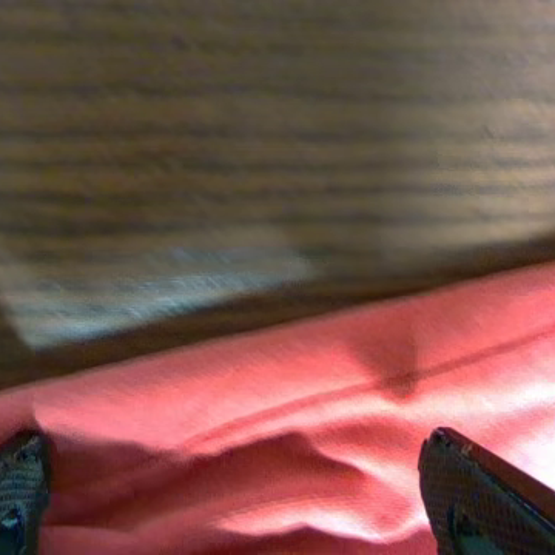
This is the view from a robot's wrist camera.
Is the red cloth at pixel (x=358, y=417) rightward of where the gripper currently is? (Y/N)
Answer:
Y
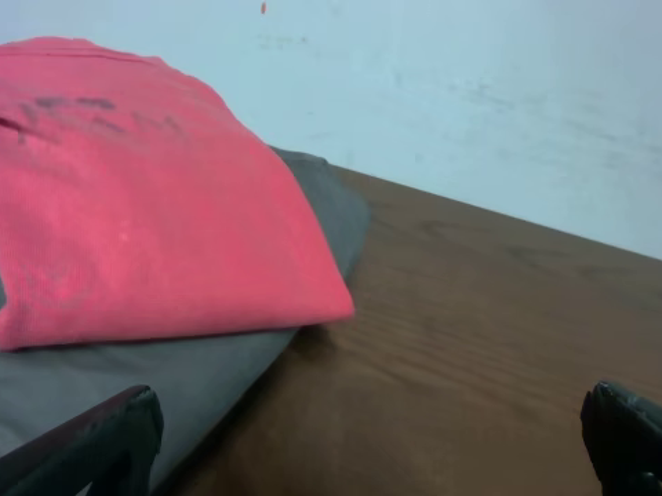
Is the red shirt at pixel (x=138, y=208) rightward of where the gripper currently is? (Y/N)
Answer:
N
